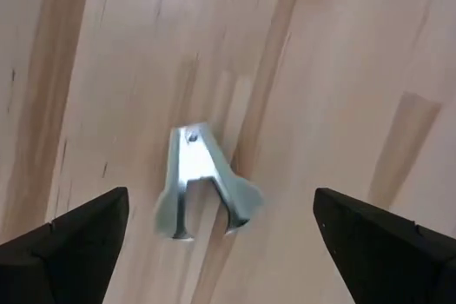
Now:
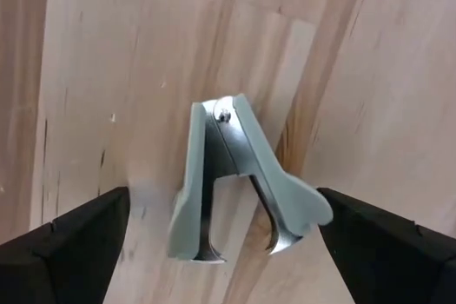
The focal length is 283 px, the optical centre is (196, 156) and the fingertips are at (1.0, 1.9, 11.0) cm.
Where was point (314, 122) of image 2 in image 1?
[256, 146]
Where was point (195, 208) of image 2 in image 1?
[173, 201]
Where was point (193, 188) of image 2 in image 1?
[171, 185]
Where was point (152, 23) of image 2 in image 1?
[144, 76]
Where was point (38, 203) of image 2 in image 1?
[53, 205]
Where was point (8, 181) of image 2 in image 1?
[32, 187]
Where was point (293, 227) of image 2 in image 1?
[242, 213]
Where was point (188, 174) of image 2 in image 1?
[167, 178]
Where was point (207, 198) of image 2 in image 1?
[182, 195]
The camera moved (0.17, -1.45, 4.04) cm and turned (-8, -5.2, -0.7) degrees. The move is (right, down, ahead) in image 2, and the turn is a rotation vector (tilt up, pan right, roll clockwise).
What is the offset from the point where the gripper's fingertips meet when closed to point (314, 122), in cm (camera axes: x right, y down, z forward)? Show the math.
In image 1: (256, 146)
Lens distortion: small
Corrected for the turn = (256, 146) rotated by (8, 5.2, 0.7) degrees = (285, 106)
Parallax in x = 285 - 314 = -29 px
Pixels from centre = 285 - 196 = 89 px
Depth = (focal length * move right - pixels from centre * move ahead) / parallax = (283 * 0.17 - 89 * 4.04) / (-29) = (48.11 - 359.56) / (-29) = -311.45 / (-29) = 10.7 cm
Right of the camera = (x - centre x) * depth / focal length = (314 - 196) * 10.7 / 283 = 4.5 cm
Down from the camera = (y - centre y) * depth / focal length = (122 - 156) * 10.7 / 283 = -1.3 cm
Offset = (right, down, depth) - fingertips = (4.5, -1.3, 10.7) - (1.0, 1.9, 11.0) = (3.5, -3.2, -0.3) cm
If I closed now, would that point be between the fingertips? no
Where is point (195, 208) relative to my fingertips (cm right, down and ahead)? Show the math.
In image 1: (173, 201)
Lens distortion: small
Corrected for the turn = (173, 201) rotated by (8, 5.2, 0.7) degrees = (199, 161)
Parallax in y = 161 - 208 = -47 px
Pixels from centre = 161 - 156 = 5 px
Depth = (focal length * move down - pixels from centre * move ahead) / parallax = (283 * (-1.45) - 5 * 4.04) / (-47) = (-410.35 - 20.2) / (-47) = -430.55 / (-47) = 9.2 cm
Right of the camera = (x - centre x) * depth / focal length = (195 - 196) * 9.2 / 283 = 0.0 cm
Down from the camera = (y - centre y) * depth / focal length = (208 - 156) * 9.2 / 283 = 1.7 cm
Offset = (right, down, depth) - fingertips = (0.0, 1.7, 9.2) - (1.0, 1.9, 11.0) = (-1.0, -0.2, -1.8) cm
If I closed now, would that point be between the fingertips? yes
